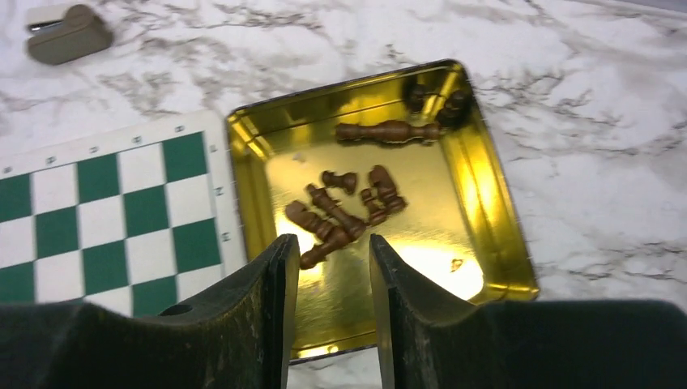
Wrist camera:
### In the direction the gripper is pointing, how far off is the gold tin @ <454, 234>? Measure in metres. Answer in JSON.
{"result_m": 0.067}

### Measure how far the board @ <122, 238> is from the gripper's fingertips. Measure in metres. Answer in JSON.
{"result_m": 0.215}

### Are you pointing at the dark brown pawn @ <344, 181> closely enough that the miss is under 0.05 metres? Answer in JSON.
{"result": false}

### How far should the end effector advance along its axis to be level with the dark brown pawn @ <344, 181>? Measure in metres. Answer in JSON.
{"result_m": 0.099}

